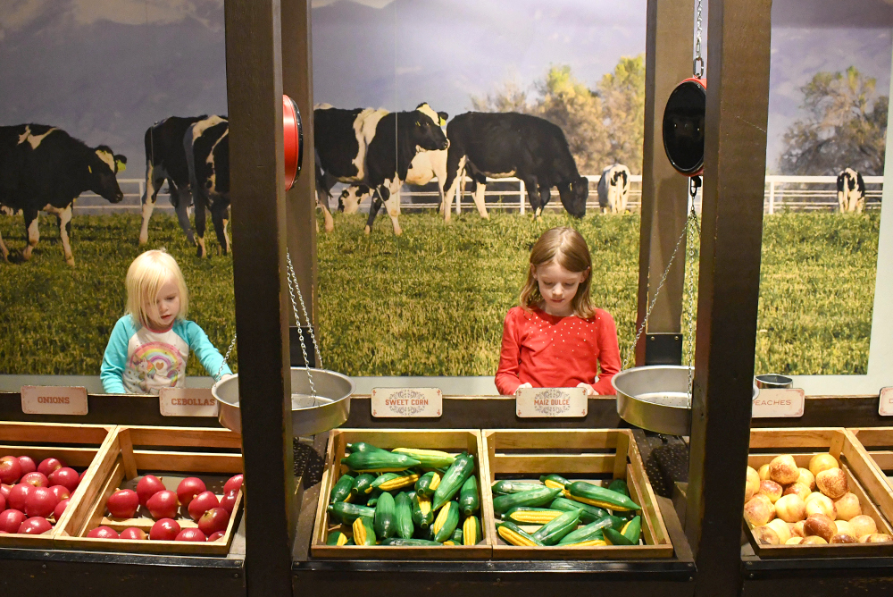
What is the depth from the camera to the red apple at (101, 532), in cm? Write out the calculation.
Opposite edges: (87, 533), (119, 535)
Actual span across the view ≈ 8.0 cm
Span in the image = √((119 - 87)² + (535 - 533)²) = 32 px
Focal length ≈ 640 px
Distance = focal length × actual span / span in the image = 640 × 8.0 / 32 = 160.0 cm
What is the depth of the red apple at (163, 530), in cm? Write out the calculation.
Opposite edges: (150, 530), (181, 530)
Actual span across the view ≈ 8.4 cm
Span in the image = 181 - 150 = 31 px
Distance = focal length × actual span / span in the image = 640 × 8.4 / 31 = 173.4 cm
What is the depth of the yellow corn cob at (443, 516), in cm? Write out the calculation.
Opposite edges: (449, 501), (434, 535)
Actual span across the view ≈ 10.1 cm
Span in the image = √((449 - 434)² + (535 - 501)²) = 37 px
Distance = focal length × actual span / span in the image = 640 × 10.1 / 37 = 174.7 cm
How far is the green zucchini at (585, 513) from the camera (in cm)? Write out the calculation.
Opposite edges: (553, 500), (607, 515)
Actual span across the view ≈ 15.9 cm
Span in the image = √((607 - 553)² + (515 - 500)²) = 56 px
Distance = focal length × actual span / span in the image = 640 × 15.9 / 56 = 181.7 cm
